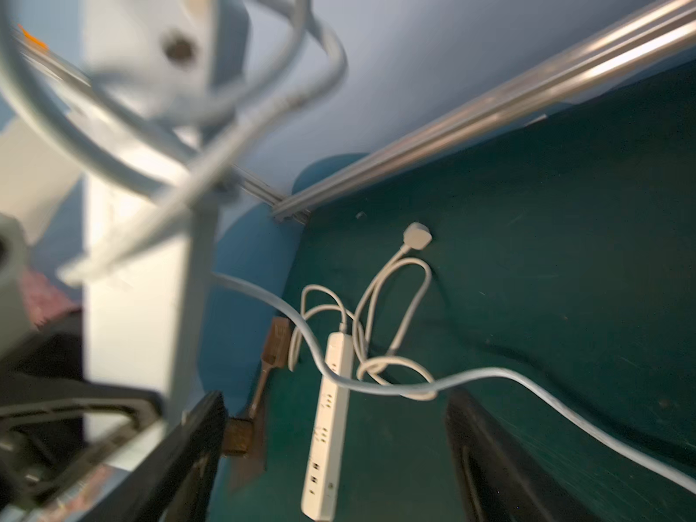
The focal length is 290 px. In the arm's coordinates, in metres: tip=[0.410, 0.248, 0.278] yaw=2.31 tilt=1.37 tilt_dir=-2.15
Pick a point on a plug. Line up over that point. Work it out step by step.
Plug: pixel (417, 234)
Where the gripper would land: (610, 497)
Error right in the picture ≈ -0.068 m
Error up in the picture ≈ 0.287 m
Picture right, in the arm's axes = (cos(yaw), sin(yaw)) = (cos(2.31), sin(2.31)) = (-0.674, 0.739)
Picture up, in the arm's axes = (-sin(yaw), cos(yaw)) = (-0.739, -0.674)
Move = error right · picture right + error up · picture up = -0.068 · (-0.674, 0.739) + 0.287 · (-0.739, -0.674) = (-0.166, -0.244) m
New position = tip + move = (0.410, 0.248) + (-0.166, -0.244) = (0.244, 0.004) m
Length of the move = √((-0.166)² + (-0.244)²) = 0.295 m
Lined up before moving (within 0.02 m)? 0.295 ≥ 0.02, so no
